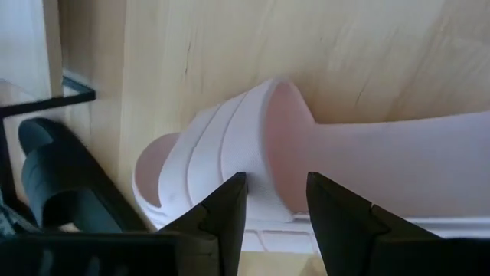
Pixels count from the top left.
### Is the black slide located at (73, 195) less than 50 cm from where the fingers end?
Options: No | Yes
Yes

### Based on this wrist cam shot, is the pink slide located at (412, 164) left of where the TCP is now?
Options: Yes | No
No

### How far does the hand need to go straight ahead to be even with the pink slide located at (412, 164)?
0.031 m.

